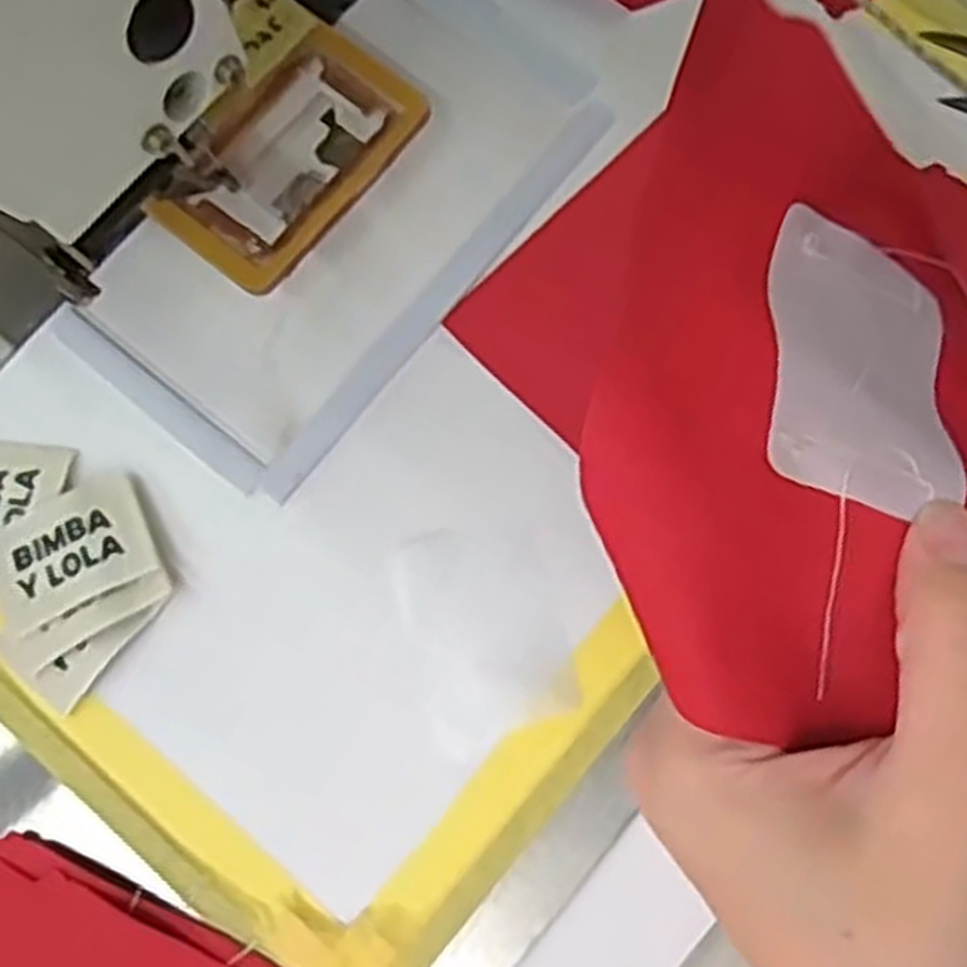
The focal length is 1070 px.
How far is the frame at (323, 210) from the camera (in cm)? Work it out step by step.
Edges: (375, 56), (203, 261)
True span ≈ 8.1 cm
Apparent span = √((375 − 203)² + (261 − 56)²) = 268 px
Depth = focal length × true span ÷ apparent span = 1070 × 8.1 ÷ 268 = 32.3 cm
